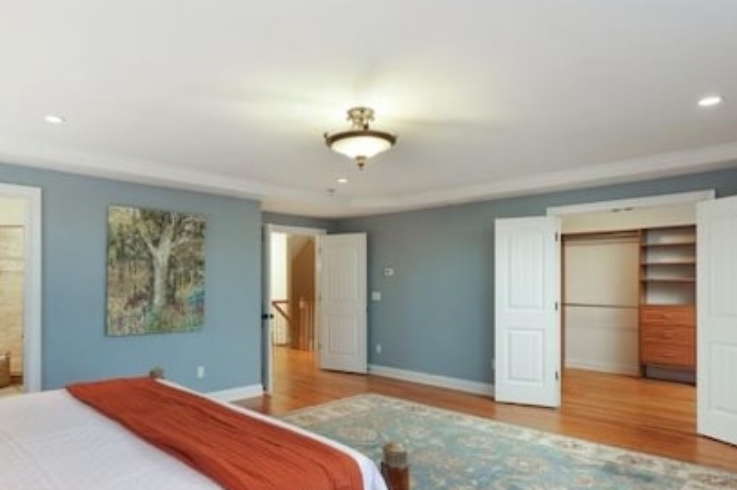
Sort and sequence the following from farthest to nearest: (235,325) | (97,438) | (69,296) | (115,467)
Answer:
(235,325), (69,296), (97,438), (115,467)

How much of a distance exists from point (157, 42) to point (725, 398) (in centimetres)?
495

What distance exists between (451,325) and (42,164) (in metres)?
4.77

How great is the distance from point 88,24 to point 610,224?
23.7 feet

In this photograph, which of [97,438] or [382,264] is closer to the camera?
[97,438]

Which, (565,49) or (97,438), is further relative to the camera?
(565,49)

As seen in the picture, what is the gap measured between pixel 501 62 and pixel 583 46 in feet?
1.16

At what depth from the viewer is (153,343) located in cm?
459

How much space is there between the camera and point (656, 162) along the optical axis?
4.59 meters

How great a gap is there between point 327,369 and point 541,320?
10.3 ft

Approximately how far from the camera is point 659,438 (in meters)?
4.39

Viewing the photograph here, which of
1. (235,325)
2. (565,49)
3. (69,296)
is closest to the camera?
(565,49)

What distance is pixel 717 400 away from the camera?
4.43 meters

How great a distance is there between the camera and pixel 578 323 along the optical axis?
7.93 meters

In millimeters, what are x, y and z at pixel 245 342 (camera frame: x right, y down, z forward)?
(-1418, 1117, 5456)

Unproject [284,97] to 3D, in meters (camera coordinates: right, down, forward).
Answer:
(-0.51, -0.85, 2.92)

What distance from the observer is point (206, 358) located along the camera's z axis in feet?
16.5

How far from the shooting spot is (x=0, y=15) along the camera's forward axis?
6.40ft

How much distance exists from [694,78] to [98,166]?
412 cm

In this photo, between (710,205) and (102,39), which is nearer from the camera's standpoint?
(102,39)

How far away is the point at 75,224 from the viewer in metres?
4.11

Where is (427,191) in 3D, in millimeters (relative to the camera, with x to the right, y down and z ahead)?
(658, -614, 6116)

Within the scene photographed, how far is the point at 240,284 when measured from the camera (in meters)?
5.45
